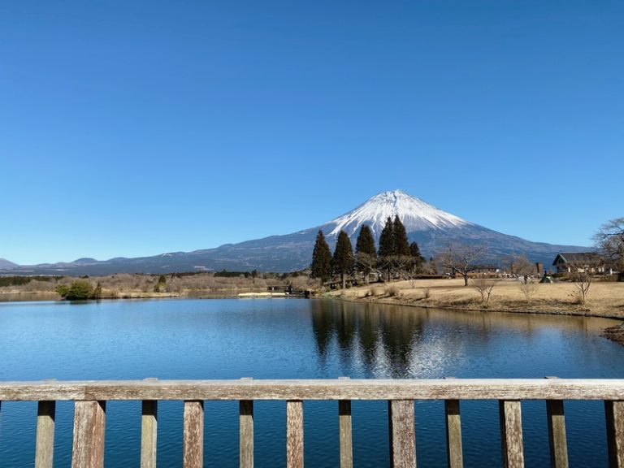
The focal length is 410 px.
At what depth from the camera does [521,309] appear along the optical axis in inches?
2115

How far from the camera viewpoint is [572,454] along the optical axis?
1282 cm

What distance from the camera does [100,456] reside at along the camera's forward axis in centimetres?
454

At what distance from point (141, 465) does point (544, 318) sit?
50803 mm

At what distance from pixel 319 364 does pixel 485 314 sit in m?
35.2

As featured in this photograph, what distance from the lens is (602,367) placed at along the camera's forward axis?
23.2 m

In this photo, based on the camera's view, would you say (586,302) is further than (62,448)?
Yes

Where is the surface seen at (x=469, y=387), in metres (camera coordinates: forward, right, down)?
(4.40, 1.68, 1.64)

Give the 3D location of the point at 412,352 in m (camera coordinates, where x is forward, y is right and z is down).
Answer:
(30.55, 7.44, 8.76)

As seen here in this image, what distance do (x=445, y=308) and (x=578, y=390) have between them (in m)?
62.0

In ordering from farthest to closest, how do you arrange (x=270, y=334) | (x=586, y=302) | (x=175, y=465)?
(x=586, y=302)
(x=270, y=334)
(x=175, y=465)

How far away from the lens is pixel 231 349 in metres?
33.0

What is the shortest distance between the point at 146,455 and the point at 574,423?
641 inches

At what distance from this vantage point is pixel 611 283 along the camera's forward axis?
62.0 metres

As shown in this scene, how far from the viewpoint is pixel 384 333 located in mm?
39969

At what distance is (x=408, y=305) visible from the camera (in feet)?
232

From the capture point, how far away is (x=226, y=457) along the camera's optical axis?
1316 cm

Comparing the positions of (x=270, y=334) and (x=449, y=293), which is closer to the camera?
(x=270, y=334)

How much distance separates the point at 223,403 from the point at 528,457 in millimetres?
12482

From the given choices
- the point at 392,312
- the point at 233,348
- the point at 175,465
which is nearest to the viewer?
the point at 175,465

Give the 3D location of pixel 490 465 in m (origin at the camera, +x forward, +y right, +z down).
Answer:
(12.17, 5.27, 6.85)

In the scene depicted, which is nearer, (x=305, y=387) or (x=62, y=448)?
(x=305, y=387)

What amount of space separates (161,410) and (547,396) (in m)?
17.6
